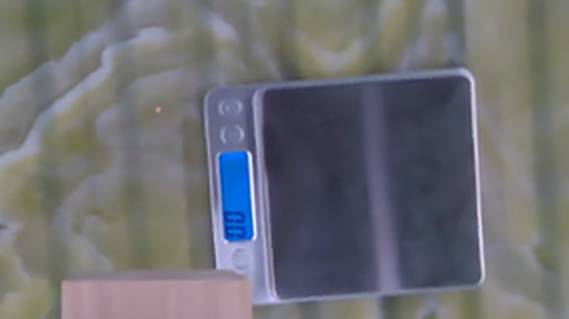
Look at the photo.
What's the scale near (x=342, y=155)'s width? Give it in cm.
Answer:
12.6 cm
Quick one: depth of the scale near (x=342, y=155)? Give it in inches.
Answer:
16.0 in
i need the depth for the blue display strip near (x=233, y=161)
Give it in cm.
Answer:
41.0 cm
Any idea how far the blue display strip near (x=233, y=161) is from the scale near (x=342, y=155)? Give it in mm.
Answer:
51 mm
